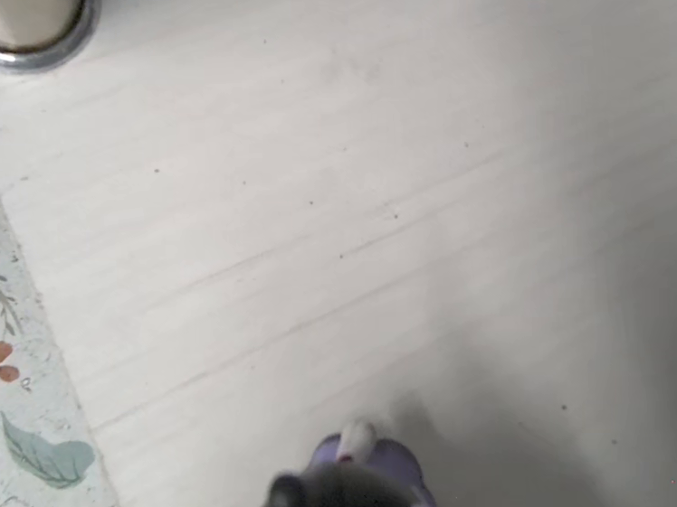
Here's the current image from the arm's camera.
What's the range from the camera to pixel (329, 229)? I'd estimate 5.4 inches.
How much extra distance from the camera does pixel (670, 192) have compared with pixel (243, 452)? Around 1.2 inches, I think.
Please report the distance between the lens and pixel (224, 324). About 5.1 inches.
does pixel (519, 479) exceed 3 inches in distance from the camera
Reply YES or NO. YES
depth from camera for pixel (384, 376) The camera is 5.3 inches from pixel (384, 376).
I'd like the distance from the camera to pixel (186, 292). Estimated at 5.1 inches.
